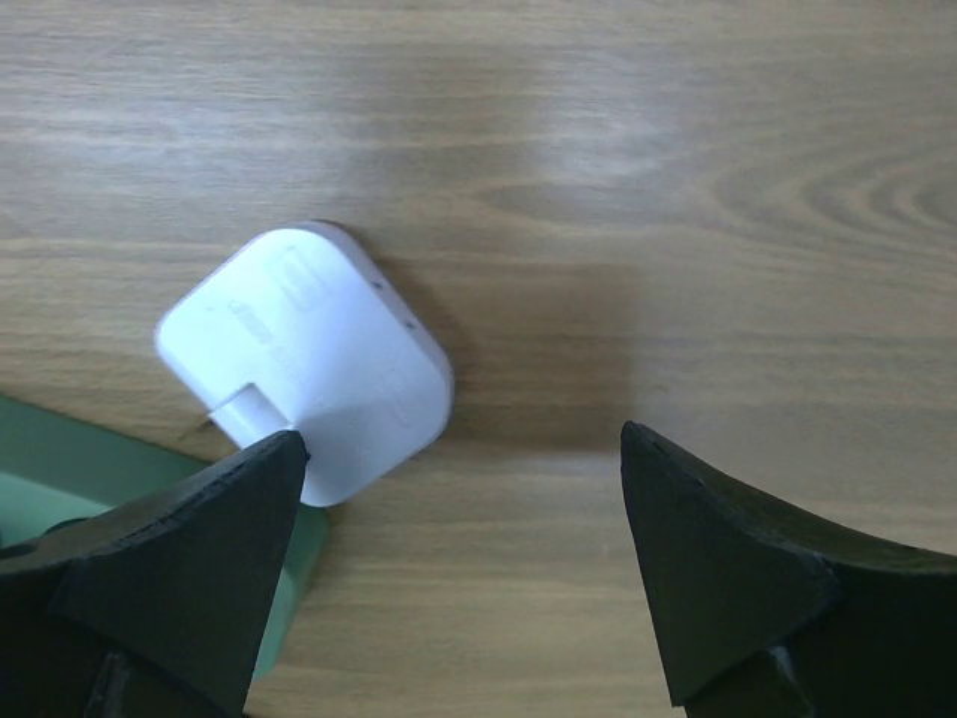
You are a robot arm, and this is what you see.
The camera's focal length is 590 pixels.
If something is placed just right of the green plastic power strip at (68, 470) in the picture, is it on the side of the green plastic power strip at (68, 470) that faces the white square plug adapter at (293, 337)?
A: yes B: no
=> A
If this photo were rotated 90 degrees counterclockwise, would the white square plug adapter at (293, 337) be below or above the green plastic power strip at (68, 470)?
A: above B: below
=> A
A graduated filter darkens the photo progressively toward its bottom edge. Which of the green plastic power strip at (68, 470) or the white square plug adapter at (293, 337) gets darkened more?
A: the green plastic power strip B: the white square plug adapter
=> A
